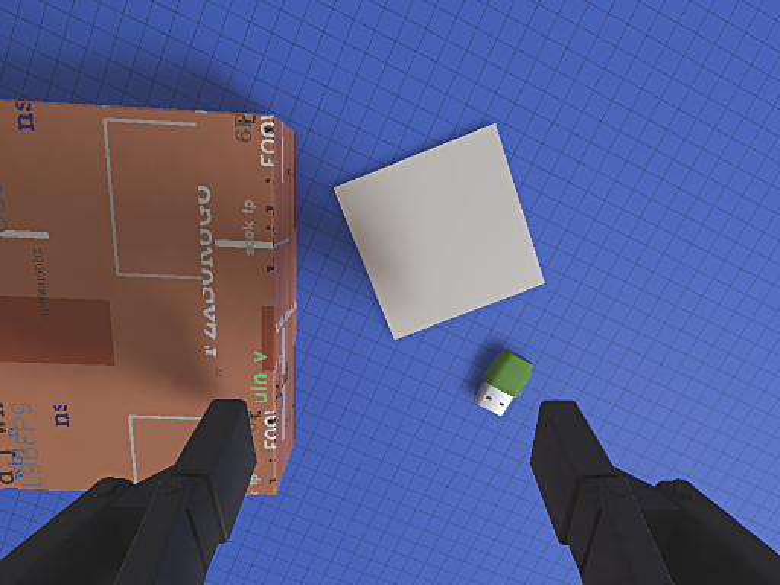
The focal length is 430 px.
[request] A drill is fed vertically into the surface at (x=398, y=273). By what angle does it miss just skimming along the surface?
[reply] 90°
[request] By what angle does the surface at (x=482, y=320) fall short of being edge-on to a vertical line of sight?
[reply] 90°
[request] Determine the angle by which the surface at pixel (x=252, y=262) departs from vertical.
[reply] 90°
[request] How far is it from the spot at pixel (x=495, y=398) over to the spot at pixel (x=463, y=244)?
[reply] 7 cm
